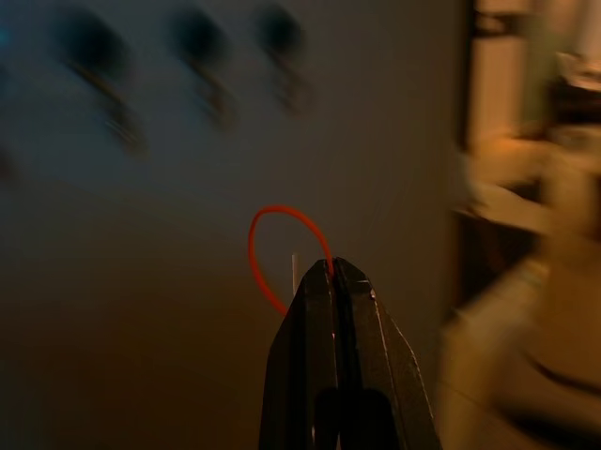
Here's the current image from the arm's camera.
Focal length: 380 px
Query: Point <94, 73> vs point <285, 67>, which is nearer the lens?
Result: point <94, 73>
Query: distance camera point <408, 370>
I need it in meters. A rough figure will do.
Result: 0.07 metres
Query: what depth is point <323, 264> at
I need it in meters. A rough figure will do.
Result: 0.10 metres
